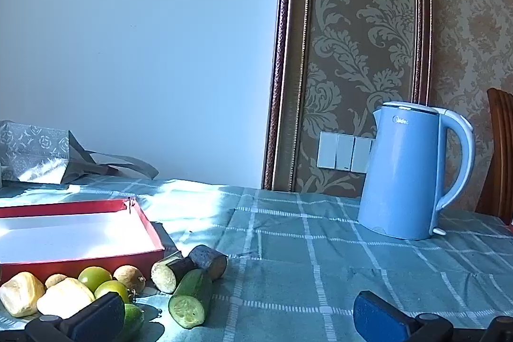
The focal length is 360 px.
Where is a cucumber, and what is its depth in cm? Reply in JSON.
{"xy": [191, 300], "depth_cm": 29.0}
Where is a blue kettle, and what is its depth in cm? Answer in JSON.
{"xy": [402, 204], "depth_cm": 56.1}
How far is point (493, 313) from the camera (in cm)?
32.9
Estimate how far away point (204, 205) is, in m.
0.650
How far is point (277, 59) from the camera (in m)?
0.791
